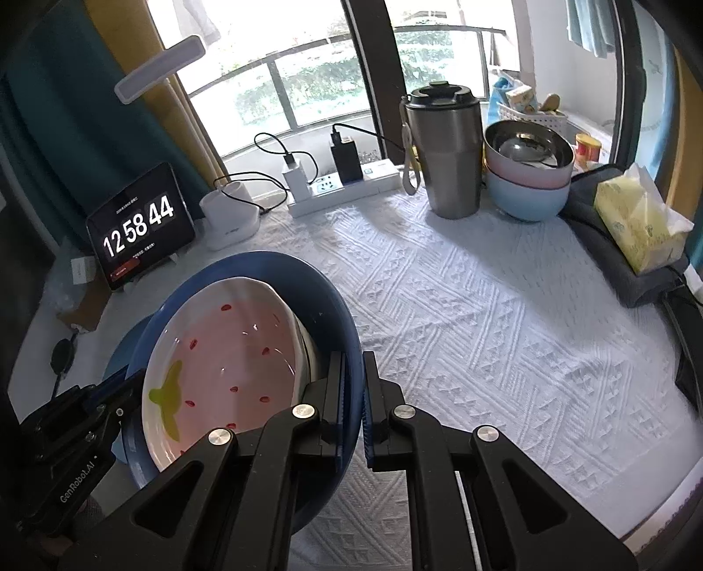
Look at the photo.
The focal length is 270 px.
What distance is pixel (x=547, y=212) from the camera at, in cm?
25.0

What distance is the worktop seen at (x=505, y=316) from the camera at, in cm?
22.1

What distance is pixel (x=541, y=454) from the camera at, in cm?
13.3

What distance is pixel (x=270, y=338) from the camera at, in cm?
15.3

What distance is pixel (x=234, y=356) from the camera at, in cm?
16.3

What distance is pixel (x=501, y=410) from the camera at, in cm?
17.0

